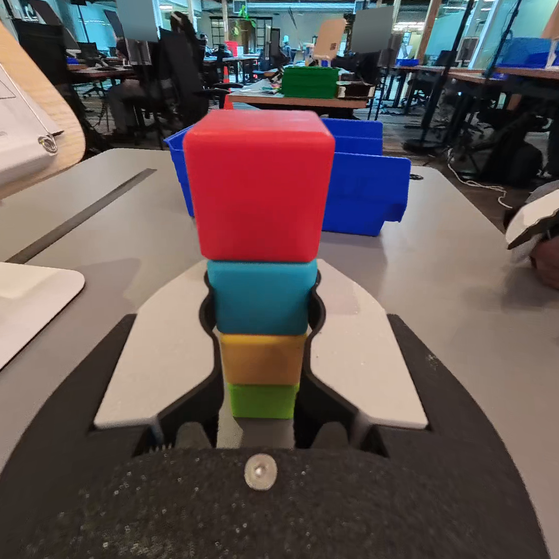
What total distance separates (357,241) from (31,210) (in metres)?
0.470

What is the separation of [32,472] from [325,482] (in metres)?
0.056

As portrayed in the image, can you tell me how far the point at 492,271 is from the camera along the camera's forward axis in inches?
12.65

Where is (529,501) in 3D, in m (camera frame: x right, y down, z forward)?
(0.045, 0.040, 0.051)

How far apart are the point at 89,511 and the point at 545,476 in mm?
233

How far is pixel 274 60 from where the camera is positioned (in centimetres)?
392.5

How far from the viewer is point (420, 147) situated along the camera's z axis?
130.25 inches

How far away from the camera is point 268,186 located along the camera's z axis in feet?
0.259

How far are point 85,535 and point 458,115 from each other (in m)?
4.462

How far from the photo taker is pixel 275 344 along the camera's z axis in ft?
0.403

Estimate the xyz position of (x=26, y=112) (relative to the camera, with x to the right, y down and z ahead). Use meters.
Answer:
(-0.189, -0.125, 0.194)

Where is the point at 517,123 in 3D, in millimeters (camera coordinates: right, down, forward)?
(1691, -1118, 2053)

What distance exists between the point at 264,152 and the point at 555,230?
0.339 metres

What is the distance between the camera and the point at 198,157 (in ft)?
0.239

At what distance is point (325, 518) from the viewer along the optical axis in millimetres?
44

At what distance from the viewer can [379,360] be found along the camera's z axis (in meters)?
0.077

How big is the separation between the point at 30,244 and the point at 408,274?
0.448m

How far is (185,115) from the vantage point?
73.47 inches
